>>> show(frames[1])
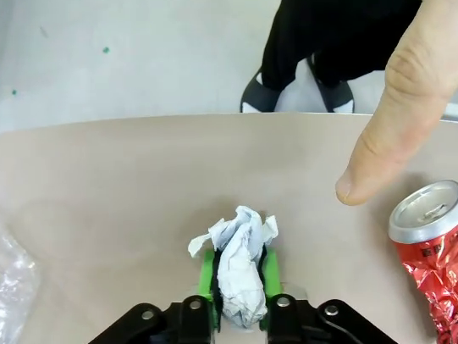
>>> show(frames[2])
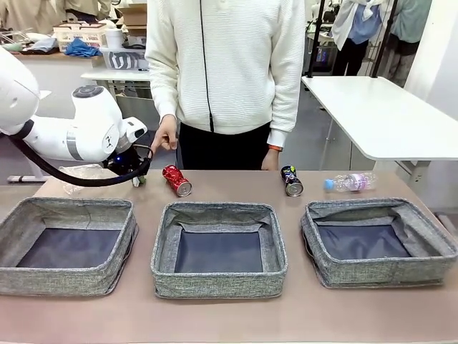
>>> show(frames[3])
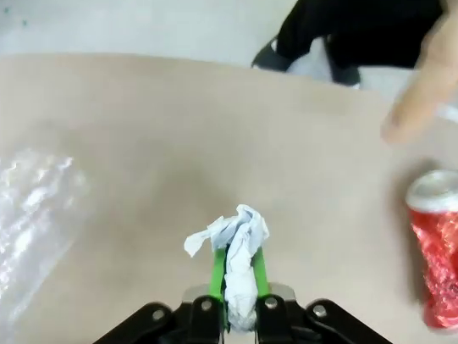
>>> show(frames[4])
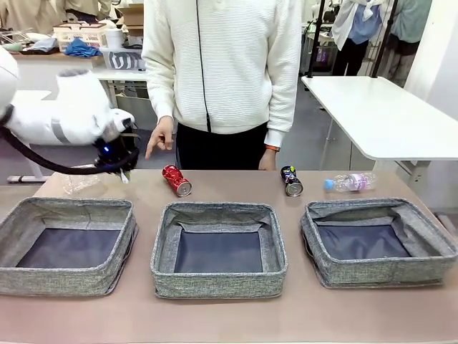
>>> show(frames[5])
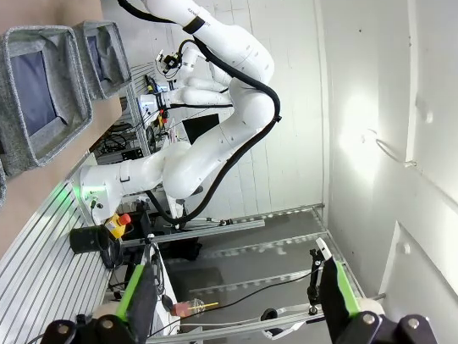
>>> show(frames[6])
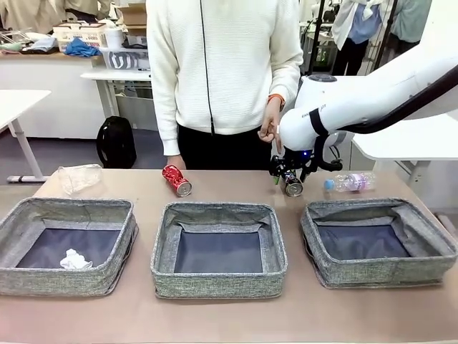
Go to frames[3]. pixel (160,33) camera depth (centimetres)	95.4
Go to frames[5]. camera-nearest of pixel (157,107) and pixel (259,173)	pixel (157,107)
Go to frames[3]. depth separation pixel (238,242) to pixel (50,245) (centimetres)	4.3
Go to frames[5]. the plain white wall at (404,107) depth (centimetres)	213.4
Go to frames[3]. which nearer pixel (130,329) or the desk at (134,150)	pixel (130,329)
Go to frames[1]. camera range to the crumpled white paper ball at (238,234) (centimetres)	13.8
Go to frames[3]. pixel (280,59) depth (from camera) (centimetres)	96.3
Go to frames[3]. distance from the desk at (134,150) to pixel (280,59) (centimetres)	89.4
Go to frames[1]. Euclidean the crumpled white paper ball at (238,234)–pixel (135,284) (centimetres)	7.0
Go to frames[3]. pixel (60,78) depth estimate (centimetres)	16.4
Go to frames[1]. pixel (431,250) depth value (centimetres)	12.2
